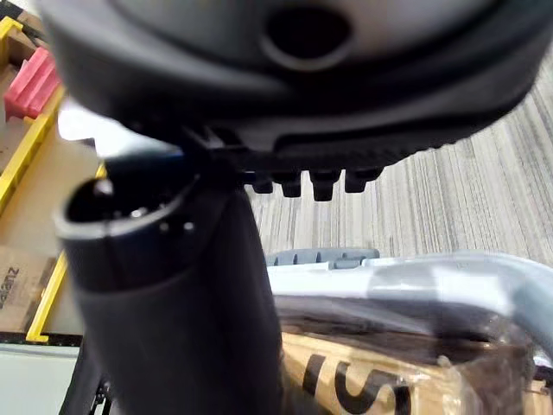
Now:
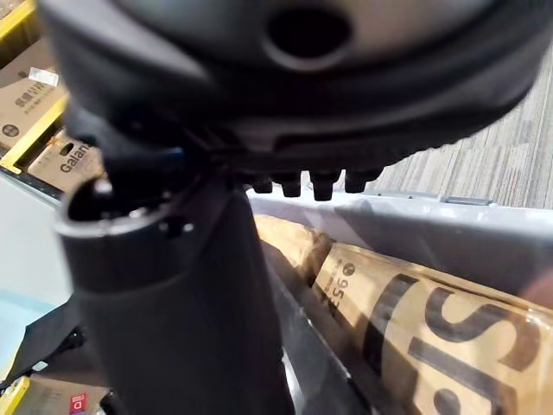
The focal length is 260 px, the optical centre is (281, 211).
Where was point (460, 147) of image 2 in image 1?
hidden
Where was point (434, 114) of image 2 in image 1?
on the gripper
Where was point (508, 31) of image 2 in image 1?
on the gripper
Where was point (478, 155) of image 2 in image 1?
hidden
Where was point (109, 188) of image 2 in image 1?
on the gripper
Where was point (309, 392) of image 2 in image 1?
out of view
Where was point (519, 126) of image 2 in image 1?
hidden
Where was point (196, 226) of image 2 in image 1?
on the gripper
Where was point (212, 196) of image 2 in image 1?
on the gripper
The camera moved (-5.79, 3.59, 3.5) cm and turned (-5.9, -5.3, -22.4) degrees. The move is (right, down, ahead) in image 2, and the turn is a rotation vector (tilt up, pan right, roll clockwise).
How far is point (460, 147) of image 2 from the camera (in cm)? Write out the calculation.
Same point in image 1: hidden, so can't triangulate
Depth by eye ≈ 67.8 cm
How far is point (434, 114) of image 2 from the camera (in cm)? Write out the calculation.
Same point in image 1: it moves with the camera, so can't triangulate
Depth by eye ≈ 5.7 cm
